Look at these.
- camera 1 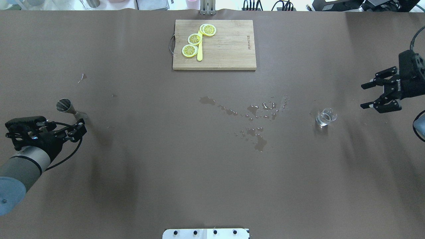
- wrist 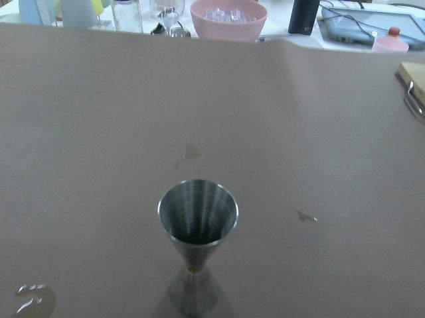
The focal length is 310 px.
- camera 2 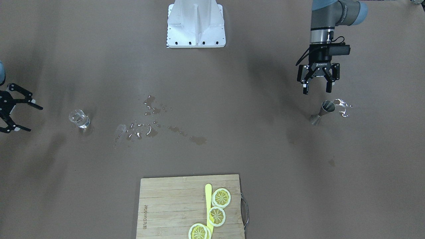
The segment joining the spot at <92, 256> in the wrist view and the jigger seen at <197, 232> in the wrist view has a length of 4.6 in.
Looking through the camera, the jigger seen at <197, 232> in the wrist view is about 8.9 in away.
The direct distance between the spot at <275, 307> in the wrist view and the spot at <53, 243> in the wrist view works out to 8.2 in.
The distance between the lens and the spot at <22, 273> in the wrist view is 10.4 in.
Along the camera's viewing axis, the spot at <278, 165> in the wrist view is 14.9 in out.
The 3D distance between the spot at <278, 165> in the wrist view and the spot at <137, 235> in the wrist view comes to 7.3 in.
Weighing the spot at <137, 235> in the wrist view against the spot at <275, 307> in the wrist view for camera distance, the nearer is the spot at <275, 307> in the wrist view.
